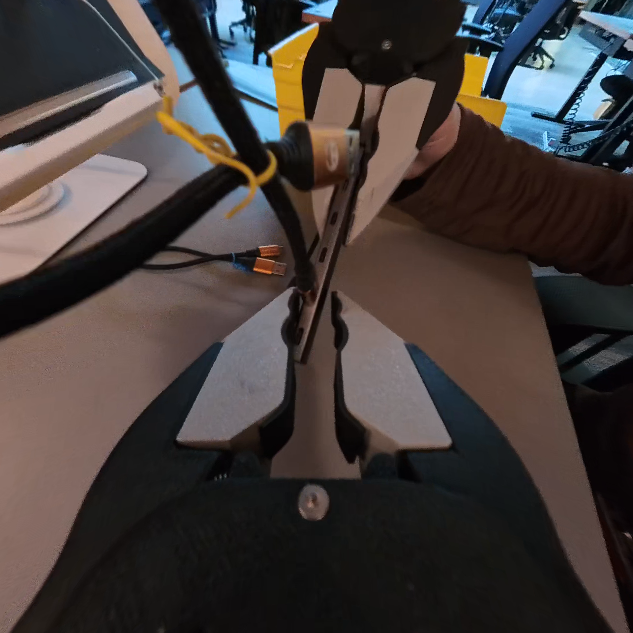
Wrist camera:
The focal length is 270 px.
The nearer to the camera, of the surface at (150, 458) and the surface at (483, 372), is the surface at (150, 458).
Along the camera's viewing axis, the surface at (550, 158) is 259 millimeters out.
The distance from the camera to the surface at (61, 167) is 186 millimeters.
